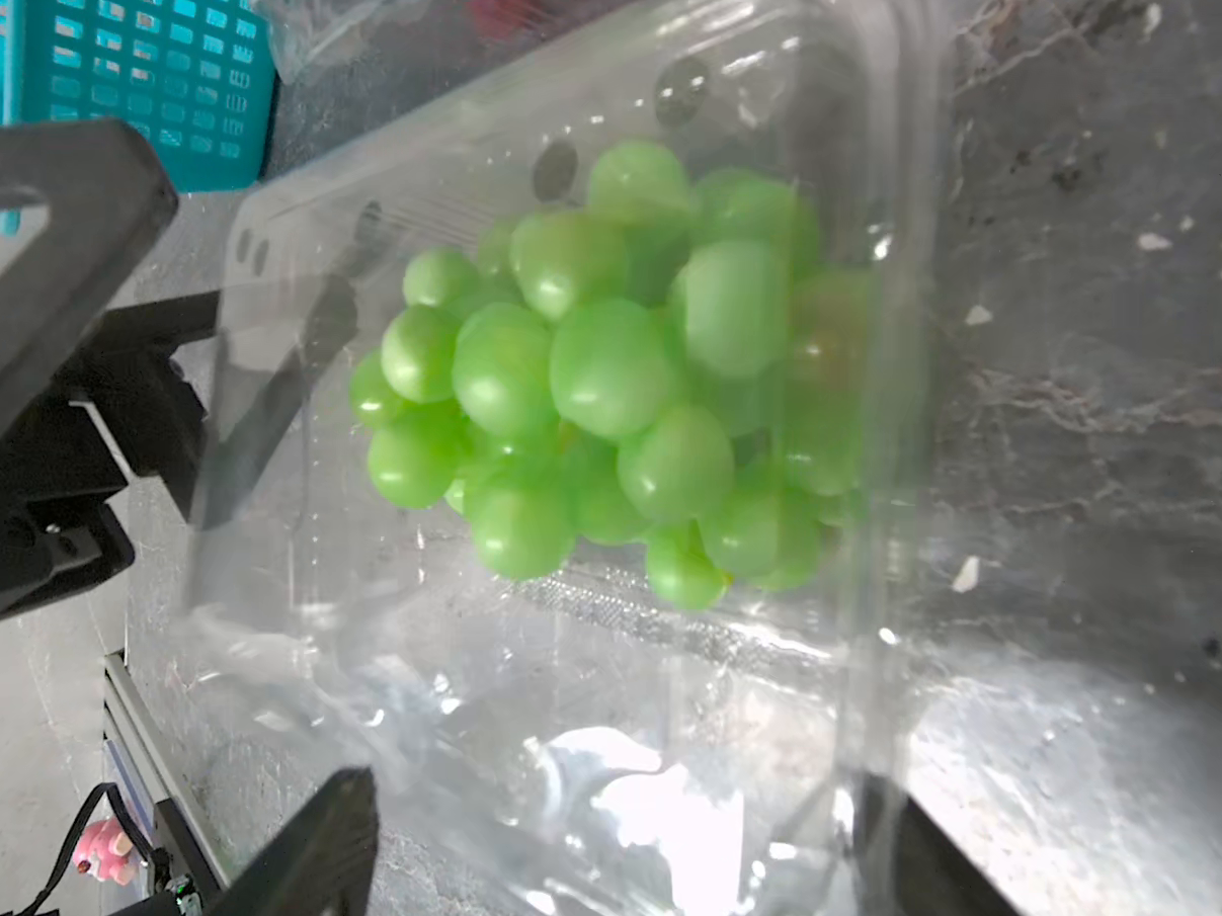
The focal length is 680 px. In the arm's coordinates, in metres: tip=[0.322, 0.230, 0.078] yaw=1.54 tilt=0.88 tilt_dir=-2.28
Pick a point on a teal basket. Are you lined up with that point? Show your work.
Teal basket: at (105, 24)
Where the gripper would land if it went straight down: (837, 687)
Gap right in the image ≈ -0.269 m
Gap up in the image ≈ 0.205 m
Image right, in the arm's axes = (cos(yaw), sin(yaw)) = (cos(1.54), sin(1.54)) = (0.031, 1.000)
Image up, in the arm's axes = (-sin(yaw), cos(yaw)) = (-1.000, 0.031)
Move = gap right · image right + gap up · image up = -0.269 · (0.031, 1.000) + 0.205 · (-1.000, 0.031) = (-0.213, -0.263) m
Goal = tip + move = (0.322, 0.230) + (-0.213, -0.263) = (0.109, -0.033) m
Length of the move = √((-0.213)² + (-0.263)²) = 0.338 m
Lined up (within 0.02 m)? 0.338 ≥ 0.02, so no
